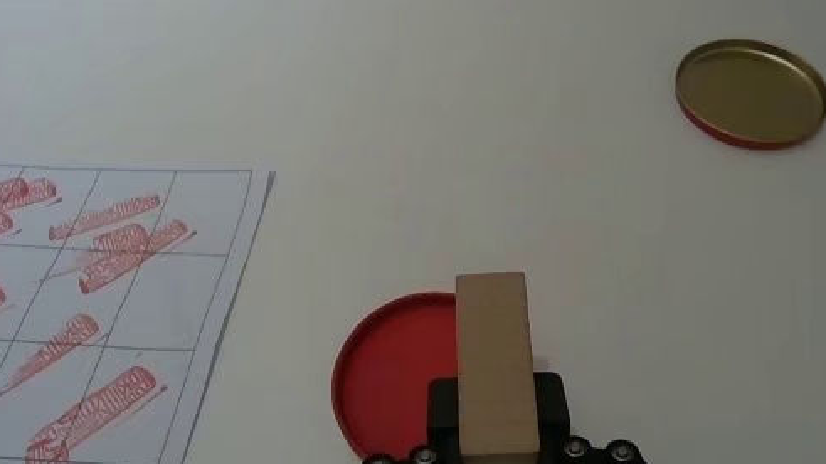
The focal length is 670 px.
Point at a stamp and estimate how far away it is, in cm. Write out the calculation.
Pixel: (495, 367)
Edges: (457, 378), (534, 373)
Apparent span = sqrt((534 - 457)**2 + (378 - 373)**2) = 77 px
Physical span ~ 1.9 cm
Depth = focal length * physical span / apparent span = 670 * 1.9 / 77 = 16.5 cm
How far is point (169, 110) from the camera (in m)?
0.30
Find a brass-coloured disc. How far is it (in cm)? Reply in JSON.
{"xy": [749, 93], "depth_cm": 30.1}
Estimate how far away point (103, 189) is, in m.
0.27
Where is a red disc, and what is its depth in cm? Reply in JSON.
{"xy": [387, 385], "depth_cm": 21.9}
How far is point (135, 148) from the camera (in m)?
0.29
